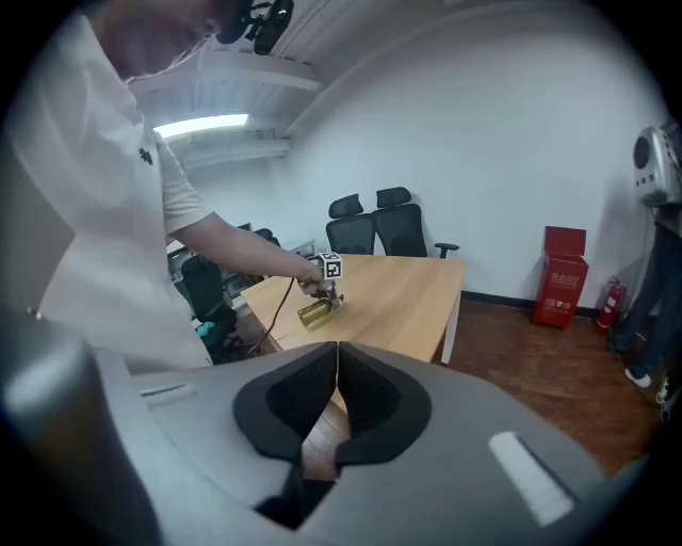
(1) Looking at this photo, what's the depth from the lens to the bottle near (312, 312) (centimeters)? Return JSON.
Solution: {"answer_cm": 46.7}
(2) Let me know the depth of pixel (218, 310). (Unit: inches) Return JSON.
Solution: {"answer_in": 37.2}
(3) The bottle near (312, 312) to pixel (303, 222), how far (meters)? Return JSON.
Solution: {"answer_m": 1.904}
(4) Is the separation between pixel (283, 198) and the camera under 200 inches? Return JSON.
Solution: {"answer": true}
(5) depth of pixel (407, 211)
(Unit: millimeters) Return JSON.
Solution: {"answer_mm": 1056}
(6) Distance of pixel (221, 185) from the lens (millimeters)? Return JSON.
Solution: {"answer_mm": 1695}
